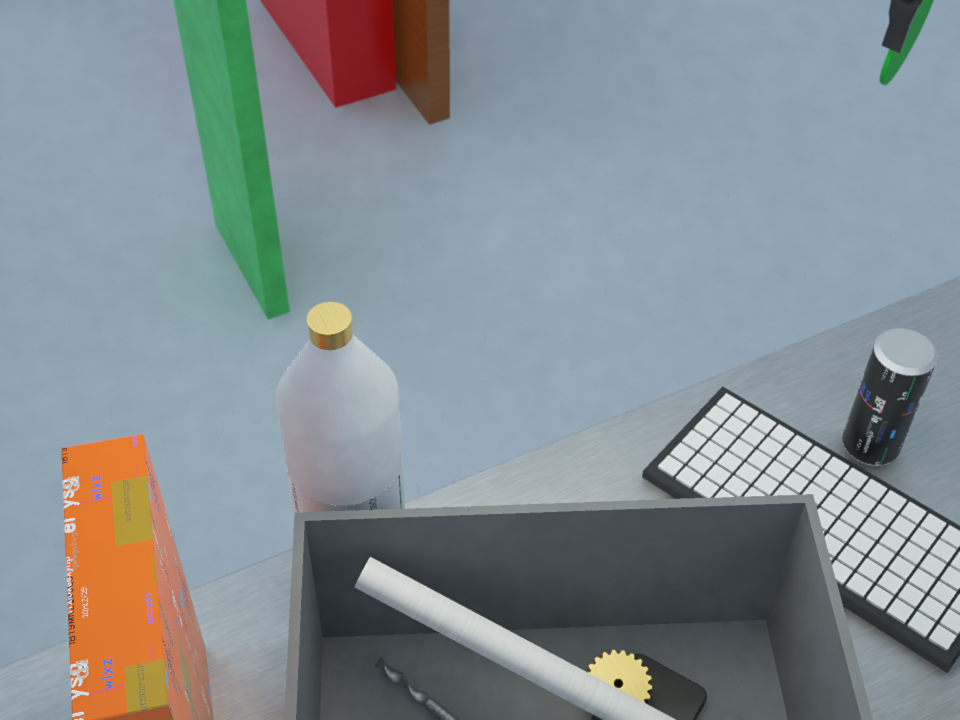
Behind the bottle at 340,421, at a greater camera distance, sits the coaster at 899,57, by 18.4 centimeters.
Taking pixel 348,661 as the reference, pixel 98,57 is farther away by 181.3 centimeters.
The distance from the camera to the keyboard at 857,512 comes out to 115.0 centimeters.
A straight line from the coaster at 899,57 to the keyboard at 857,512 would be 38.8 centimeters long.
